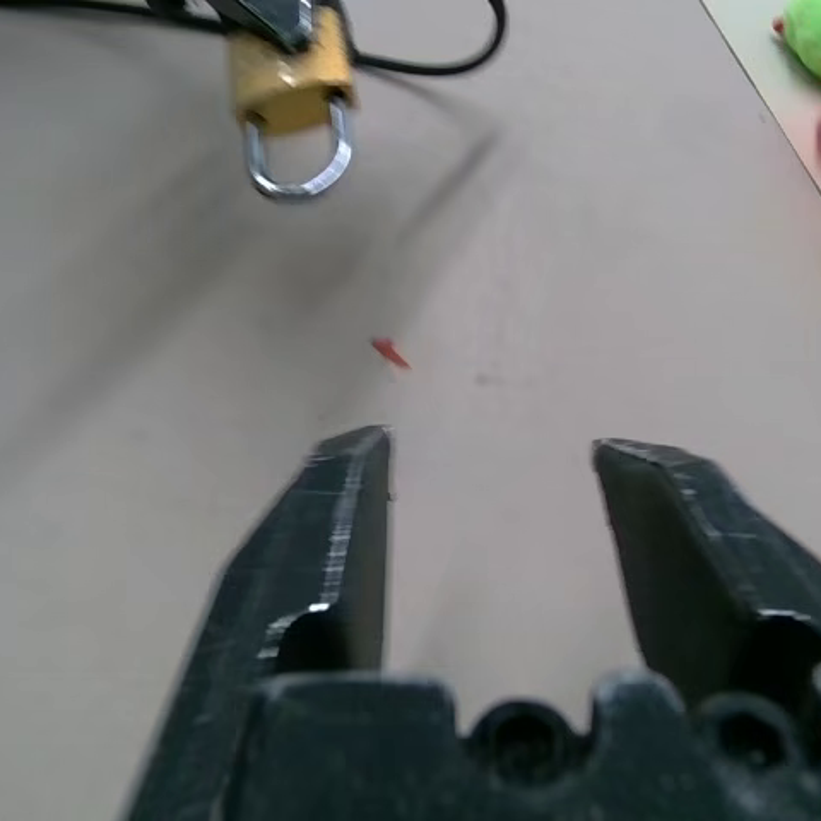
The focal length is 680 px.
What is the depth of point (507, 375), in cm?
24.2
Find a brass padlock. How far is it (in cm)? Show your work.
Pixel: (286, 93)
Endpoints: (238, 117), (354, 94)
Span in pixels = sqrt((354 - 238)^2 + (117 - 94)^2) = 118 px
Actual span: about 2.6 cm
Depth = focal length * actual span / span in pixels = 680 * 2.6 / 118 = 15.0 cm
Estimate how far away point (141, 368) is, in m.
0.212
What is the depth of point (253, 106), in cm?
14.5
